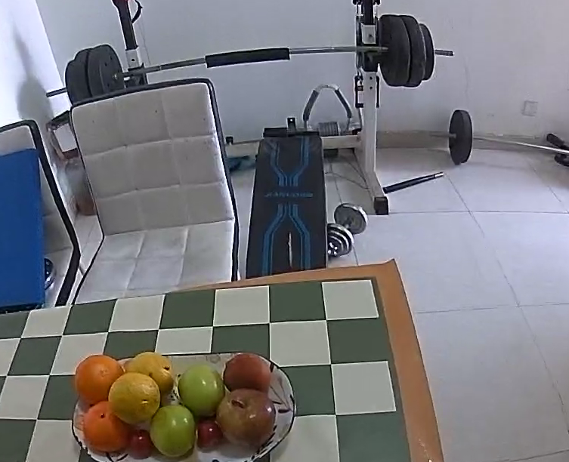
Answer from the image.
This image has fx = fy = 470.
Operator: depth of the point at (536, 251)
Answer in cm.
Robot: The camera is separated from the point at (536, 251) by 180 cm.
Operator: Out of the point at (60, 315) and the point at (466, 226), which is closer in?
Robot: Of the point at (60, 315) and the point at (466, 226), the lower depth value goes to the point at (60, 315).
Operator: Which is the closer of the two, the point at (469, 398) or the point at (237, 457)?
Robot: From the camera's viewpoint, the closer of the point at (469, 398) and the point at (237, 457) is the point at (237, 457).
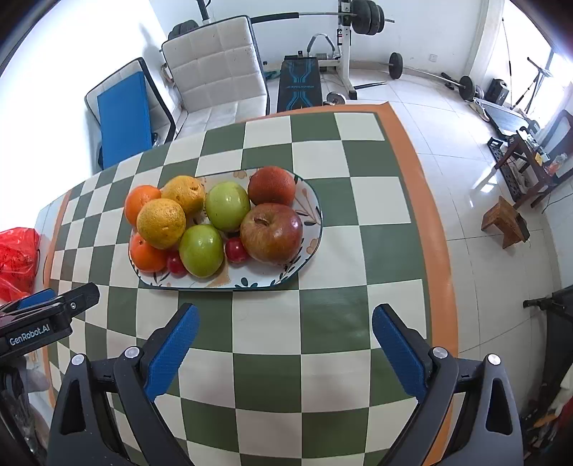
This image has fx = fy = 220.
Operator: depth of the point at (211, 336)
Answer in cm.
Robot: The camera is separated from the point at (211, 336) by 24 cm.
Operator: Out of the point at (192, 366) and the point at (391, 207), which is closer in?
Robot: Of the point at (192, 366) and the point at (391, 207), the lower depth value goes to the point at (192, 366).
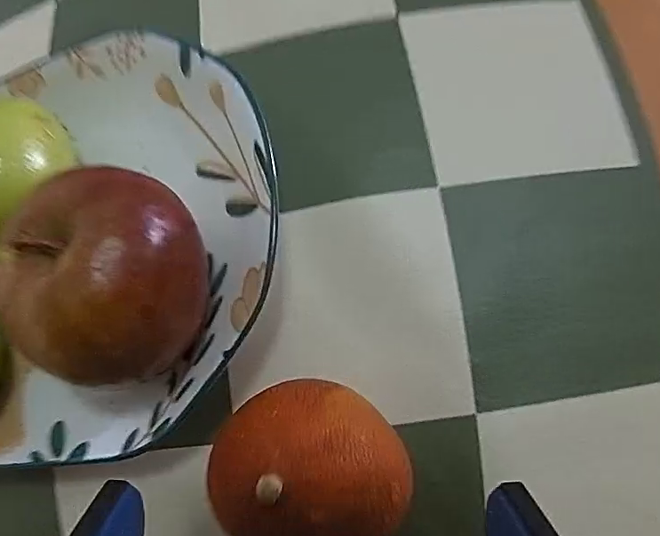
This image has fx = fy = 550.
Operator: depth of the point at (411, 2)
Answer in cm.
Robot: The camera is separated from the point at (411, 2) by 19 cm.
